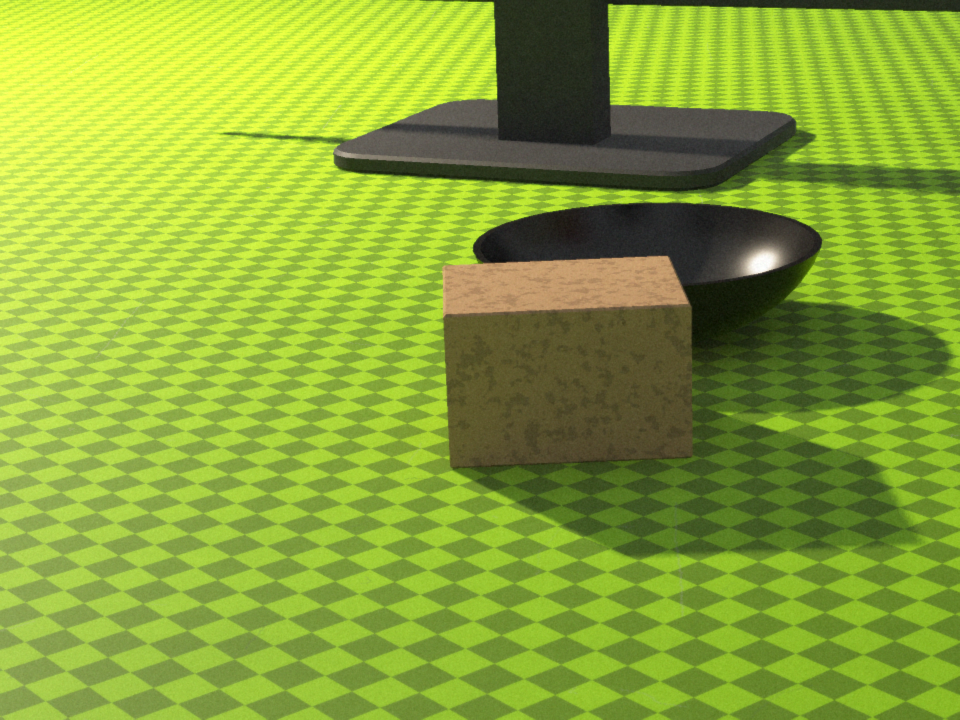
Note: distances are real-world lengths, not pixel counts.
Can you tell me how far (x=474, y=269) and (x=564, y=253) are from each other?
0.497ft

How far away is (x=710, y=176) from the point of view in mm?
1005

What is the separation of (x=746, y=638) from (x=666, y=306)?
0.142 meters

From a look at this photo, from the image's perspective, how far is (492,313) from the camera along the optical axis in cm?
62.5

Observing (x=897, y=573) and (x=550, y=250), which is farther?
(x=550, y=250)

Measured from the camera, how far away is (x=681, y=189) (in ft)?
3.292

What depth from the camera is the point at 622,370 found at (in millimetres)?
631

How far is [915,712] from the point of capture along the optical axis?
18.59 inches

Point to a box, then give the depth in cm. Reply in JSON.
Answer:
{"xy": [567, 362], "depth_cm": 63.0}

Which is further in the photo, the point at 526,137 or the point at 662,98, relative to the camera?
the point at 662,98

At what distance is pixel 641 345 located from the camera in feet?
2.062

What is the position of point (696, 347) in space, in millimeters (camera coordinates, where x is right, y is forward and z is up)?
(80, 753, 5)

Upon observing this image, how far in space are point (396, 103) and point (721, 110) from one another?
0.225 metres

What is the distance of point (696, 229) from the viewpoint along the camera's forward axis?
0.827 m

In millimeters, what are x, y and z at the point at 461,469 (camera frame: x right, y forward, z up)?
(-6, 639, -34)

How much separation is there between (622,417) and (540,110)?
0.469m

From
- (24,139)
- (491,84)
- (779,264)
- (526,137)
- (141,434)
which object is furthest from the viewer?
(491,84)

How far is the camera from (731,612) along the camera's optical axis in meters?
0.529
